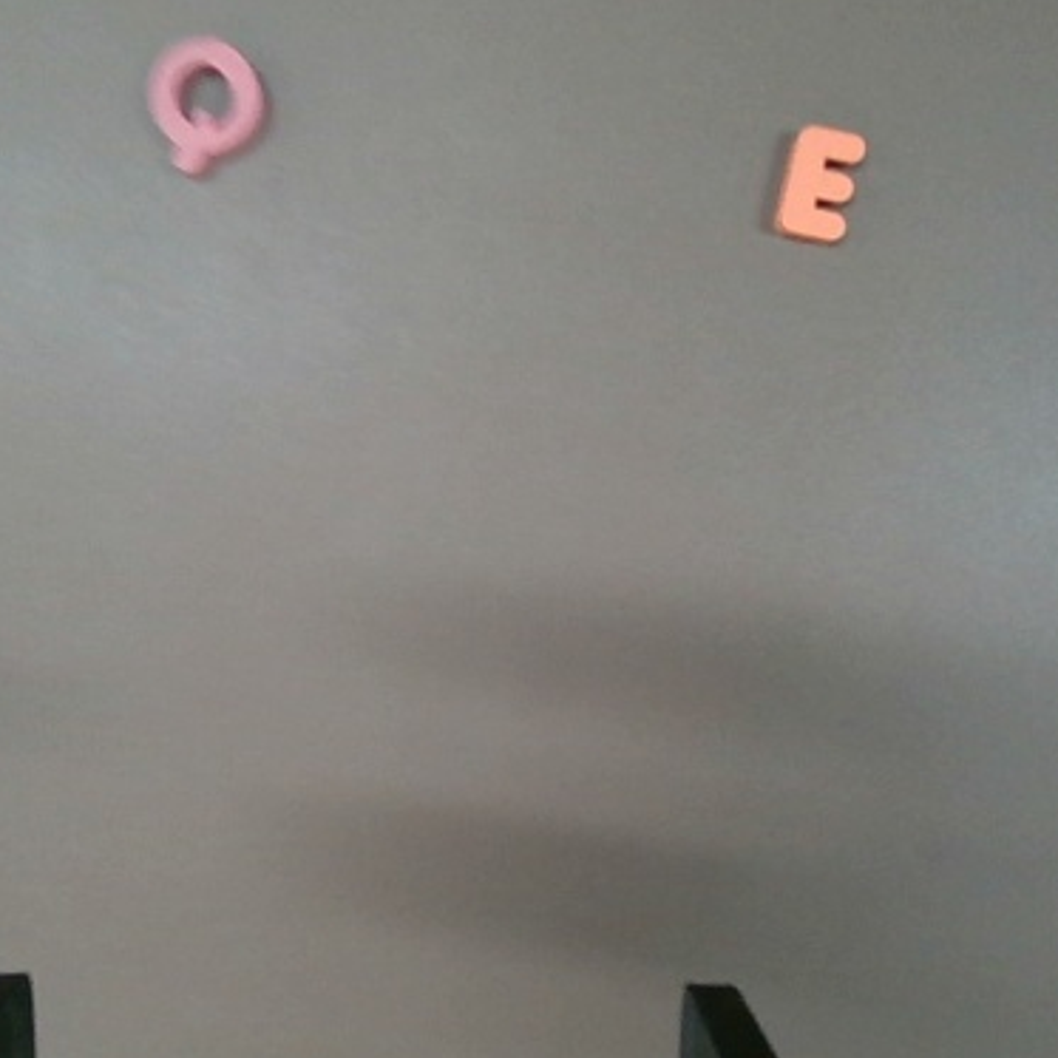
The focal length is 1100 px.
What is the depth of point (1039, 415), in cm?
34.9
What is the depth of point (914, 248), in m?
0.342
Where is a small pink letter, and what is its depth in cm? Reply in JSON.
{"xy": [202, 140], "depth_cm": 33.3}
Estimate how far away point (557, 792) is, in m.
0.369
